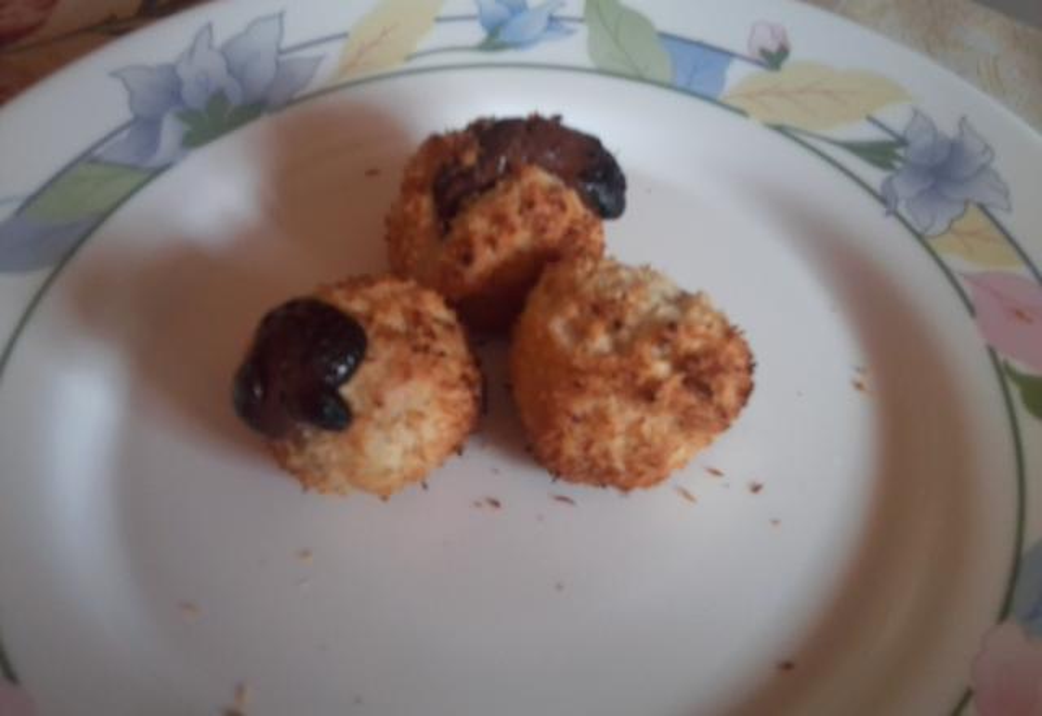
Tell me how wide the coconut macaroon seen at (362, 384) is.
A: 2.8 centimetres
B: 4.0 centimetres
B
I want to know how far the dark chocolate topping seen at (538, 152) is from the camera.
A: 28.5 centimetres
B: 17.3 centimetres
A
